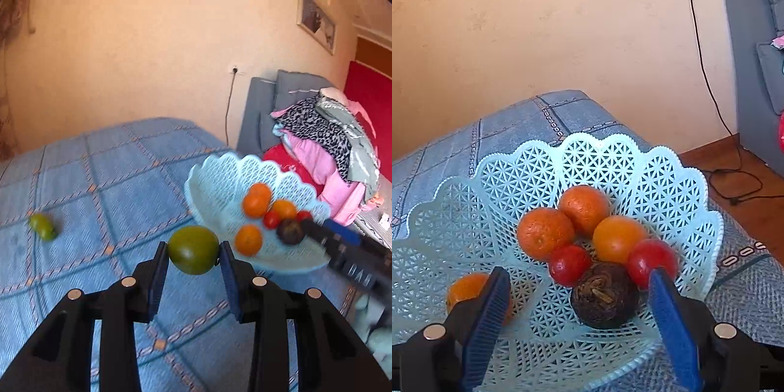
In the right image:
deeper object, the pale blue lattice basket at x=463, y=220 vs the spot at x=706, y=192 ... The pale blue lattice basket at x=463, y=220
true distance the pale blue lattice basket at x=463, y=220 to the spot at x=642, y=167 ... 15cm
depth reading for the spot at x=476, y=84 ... 106cm
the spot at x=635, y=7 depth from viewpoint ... 104cm
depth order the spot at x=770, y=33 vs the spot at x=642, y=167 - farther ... The spot at x=770, y=33
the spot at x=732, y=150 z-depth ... 151cm
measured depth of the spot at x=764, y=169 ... 133cm
